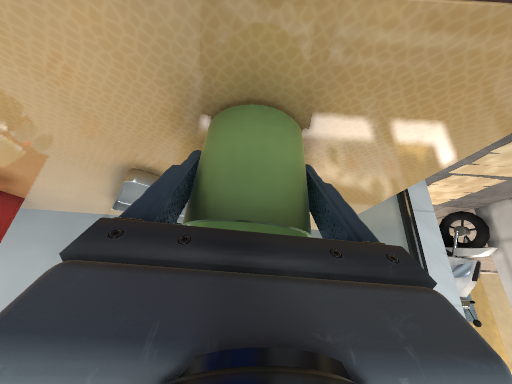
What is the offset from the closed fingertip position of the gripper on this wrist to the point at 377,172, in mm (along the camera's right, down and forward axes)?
(166, 0, 51)

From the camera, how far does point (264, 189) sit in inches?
5.09

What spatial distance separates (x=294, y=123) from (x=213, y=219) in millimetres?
112

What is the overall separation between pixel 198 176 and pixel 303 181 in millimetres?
85

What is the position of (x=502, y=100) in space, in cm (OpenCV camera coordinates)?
(18.8, -7.0, 14.6)

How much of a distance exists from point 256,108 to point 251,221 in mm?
96

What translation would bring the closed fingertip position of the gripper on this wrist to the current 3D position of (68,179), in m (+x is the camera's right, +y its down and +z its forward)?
(-0.345, 0.003, 0.150)

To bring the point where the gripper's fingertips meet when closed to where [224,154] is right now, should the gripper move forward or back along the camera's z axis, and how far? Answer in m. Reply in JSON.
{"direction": "back", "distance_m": 0.063}

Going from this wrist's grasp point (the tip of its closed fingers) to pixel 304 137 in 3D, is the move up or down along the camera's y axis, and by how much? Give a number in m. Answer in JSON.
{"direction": "up", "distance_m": 0.031}

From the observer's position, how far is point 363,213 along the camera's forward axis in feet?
4.622

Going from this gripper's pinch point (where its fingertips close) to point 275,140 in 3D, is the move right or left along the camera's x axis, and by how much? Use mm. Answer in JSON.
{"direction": "right", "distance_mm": 19}

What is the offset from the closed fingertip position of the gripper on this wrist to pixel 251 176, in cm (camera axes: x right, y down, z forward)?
(0.0, 1.5, -7.5)

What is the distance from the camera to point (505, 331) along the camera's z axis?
34.127ft

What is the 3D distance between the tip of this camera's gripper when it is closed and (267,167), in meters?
0.071

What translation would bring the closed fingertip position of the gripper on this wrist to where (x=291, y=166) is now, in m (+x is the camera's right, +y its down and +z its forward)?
(0.031, 0.006, -0.058)

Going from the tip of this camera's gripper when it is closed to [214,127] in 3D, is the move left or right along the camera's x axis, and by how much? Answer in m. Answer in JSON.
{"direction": "left", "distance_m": 0.033}

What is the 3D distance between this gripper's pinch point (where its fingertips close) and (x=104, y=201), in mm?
462

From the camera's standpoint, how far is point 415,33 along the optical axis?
111 mm

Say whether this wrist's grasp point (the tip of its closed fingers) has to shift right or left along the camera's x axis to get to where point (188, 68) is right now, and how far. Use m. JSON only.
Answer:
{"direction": "left", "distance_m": 0.046}

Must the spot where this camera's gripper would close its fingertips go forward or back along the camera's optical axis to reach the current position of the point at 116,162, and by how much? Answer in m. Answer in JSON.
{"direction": "forward", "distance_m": 0.075}
